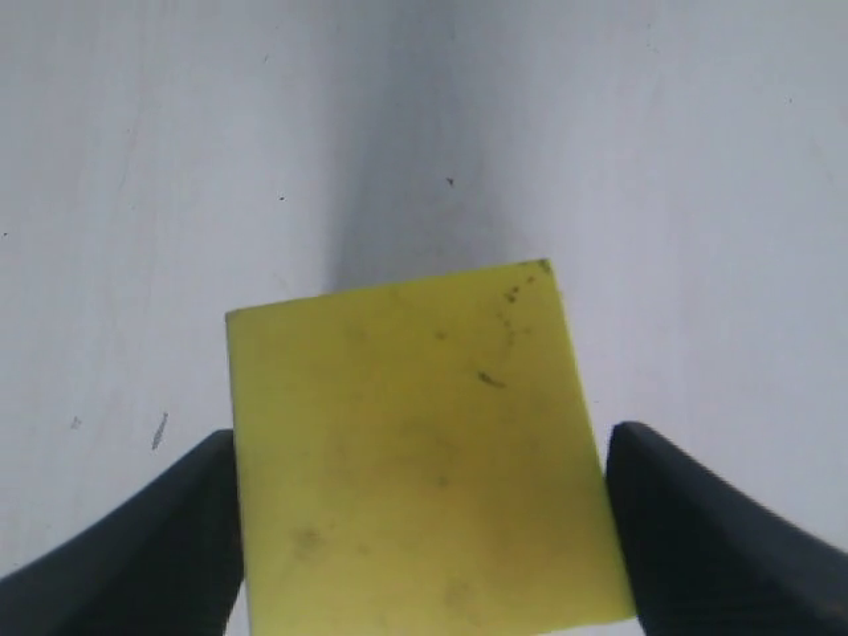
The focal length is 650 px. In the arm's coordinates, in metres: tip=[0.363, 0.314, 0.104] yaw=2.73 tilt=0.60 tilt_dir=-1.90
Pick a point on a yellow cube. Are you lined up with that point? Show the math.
Yellow cube: pixel (412, 439)
Spot straight below the gripper: (430, 476)
Offset right in the picture ≈ -0.002 m
Offset up in the picture ≈ 0.005 m
Picture right, in the arm's axes = (cos(yaw), sin(yaw)) = (cos(2.73), sin(2.73)) = (-0.916, 0.400)
Picture up, in the arm's axes = (-sin(yaw), cos(yaw)) = (-0.400, -0.916)
Move = offset right · picture right + offset up · picture up = -0.002 · (-0.916, 0.400) + 0.005 · (-0.400, -0.916) = (0.000, -0.005) m
New position = tip + move = (0.363, 0.314) + (0.000, -0.005) = (0.363, 0.309) m
Distance to move = √(0.000² + (-0.005)²) = 0.005 m
Lined up (within 0.02 m)? 0.005 < 0.02, so yes
